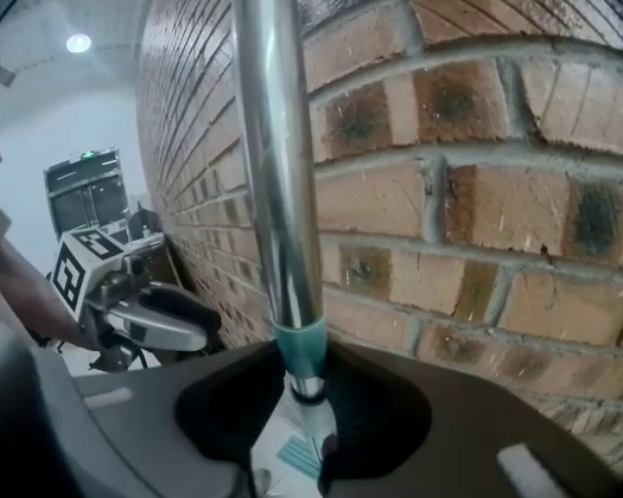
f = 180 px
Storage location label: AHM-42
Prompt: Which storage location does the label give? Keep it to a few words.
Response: AHM-42

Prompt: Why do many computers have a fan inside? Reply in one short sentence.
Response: A fan moves air through the computer to keep its parts from overheating.

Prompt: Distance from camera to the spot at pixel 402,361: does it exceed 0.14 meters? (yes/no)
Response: no

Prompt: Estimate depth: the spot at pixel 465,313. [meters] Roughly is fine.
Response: 0.10 meters

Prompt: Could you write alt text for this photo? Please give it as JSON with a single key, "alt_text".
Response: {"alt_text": "Wide-angle view of dark gripper jaws around a shiny metal pole with a teal collar, beside a brick wall."}

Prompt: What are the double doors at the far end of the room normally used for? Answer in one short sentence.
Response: They are normally used for going in and out of the room.

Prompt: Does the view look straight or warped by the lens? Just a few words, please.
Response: Warped, like a wide-angle lens

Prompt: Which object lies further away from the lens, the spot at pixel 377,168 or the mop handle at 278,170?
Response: the spot at pixel 377,168

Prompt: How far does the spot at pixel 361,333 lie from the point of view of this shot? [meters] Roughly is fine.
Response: 0.18 meters

